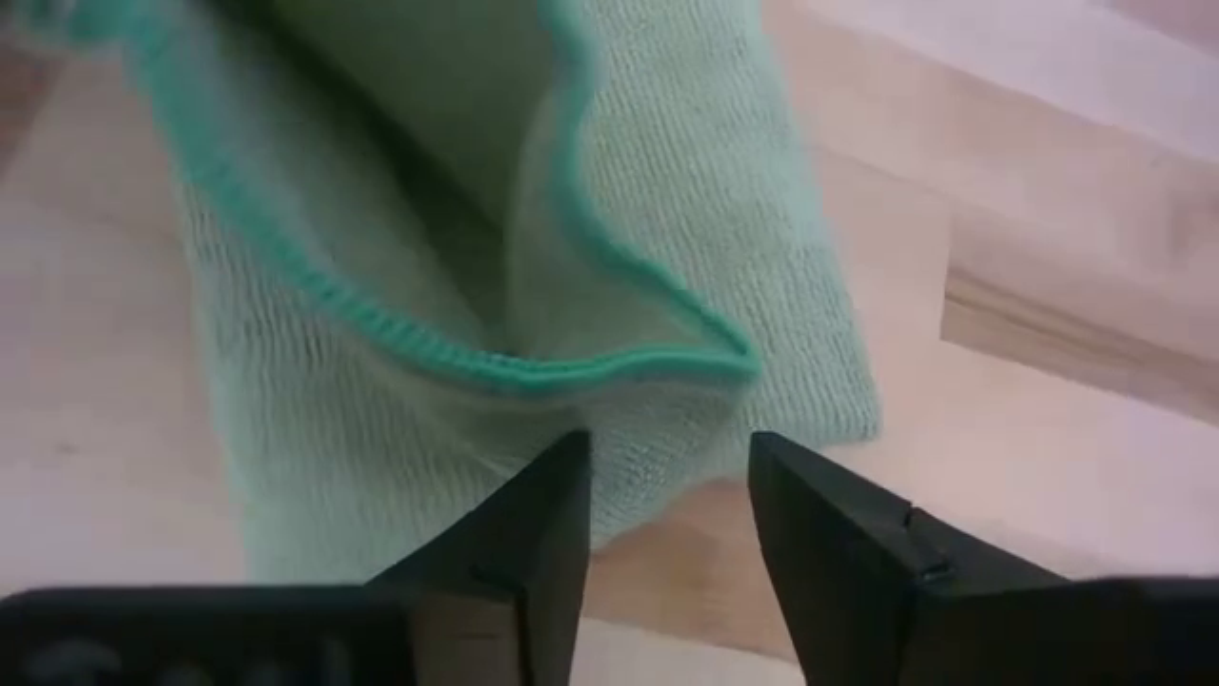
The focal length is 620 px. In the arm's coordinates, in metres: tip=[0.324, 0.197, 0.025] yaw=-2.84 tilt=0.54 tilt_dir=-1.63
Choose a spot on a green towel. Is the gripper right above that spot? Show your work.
Green towel: pixel (509, 250)
Where the gripper would land: (654, 449)
Error right in the picture ≈ -0.028 m
Error up in the picture ≈ 0.040 m
Picture right, in the arm's axes = (cos(yaw), sin(yaw)) = (cos(-2.84), sin(-2.84)) = (-0.955, -0.297)
Picture up, in the arm's axes = (-sin(yaw), cos(yaw)) = (0.297, -0.955)
Move = error right × picture right + error up × picture up = -0.028 × (-0.955, -0.297) + 0.040 × (0.297, -0.955) = (0.039, -0.030) m
New position = tip + move = (0.324, 0.197) + (0.039, -0.030) = (0.363, 0.167) m
Length of the move = √(0.039² + (-0.030)²) = 0.049 m
Lined up (within 0.02 m)? 0.049 ≥ 0.02, so no
